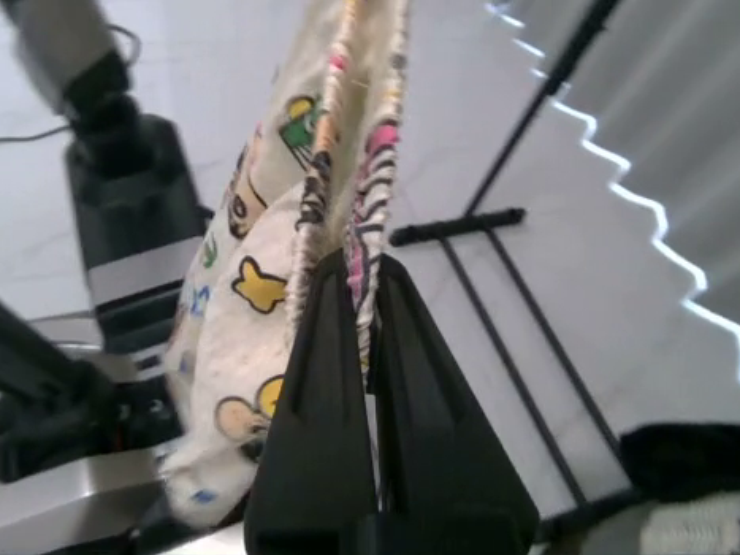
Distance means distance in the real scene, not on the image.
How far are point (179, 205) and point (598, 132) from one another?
1467 mm

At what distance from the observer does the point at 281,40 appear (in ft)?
5.39

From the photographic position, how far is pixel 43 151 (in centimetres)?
115.9

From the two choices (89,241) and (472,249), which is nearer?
(89,241)

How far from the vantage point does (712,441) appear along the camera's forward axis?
0.70 m

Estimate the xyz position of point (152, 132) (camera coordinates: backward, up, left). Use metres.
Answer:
(-0.591, 0.176, 0.263)

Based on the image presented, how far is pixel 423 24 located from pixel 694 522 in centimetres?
170.7

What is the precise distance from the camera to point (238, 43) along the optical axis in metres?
1.60

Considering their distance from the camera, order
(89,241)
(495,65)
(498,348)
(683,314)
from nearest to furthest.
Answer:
(89,241) → (498,348) → (683,314) → (495,65)

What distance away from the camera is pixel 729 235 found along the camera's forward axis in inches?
55.19

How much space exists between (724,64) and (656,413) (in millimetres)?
865

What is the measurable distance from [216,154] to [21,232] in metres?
0.51

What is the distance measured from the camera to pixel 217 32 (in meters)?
1.60

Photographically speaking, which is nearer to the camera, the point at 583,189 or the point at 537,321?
the point at 537,321

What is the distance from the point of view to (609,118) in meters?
1.64

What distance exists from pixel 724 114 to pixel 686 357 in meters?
0.61

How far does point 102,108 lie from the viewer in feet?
1.65

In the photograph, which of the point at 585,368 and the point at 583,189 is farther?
the point at 583,189

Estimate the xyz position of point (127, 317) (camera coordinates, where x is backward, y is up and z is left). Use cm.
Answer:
(-54.6, -4.5, 27.3)

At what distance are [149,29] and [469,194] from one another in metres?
1.12

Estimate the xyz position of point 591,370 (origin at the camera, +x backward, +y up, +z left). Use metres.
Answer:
(-1.284, -0.223, -0.526)

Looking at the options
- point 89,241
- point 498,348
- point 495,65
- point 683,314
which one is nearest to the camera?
point 89,241

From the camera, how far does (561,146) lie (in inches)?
66.15
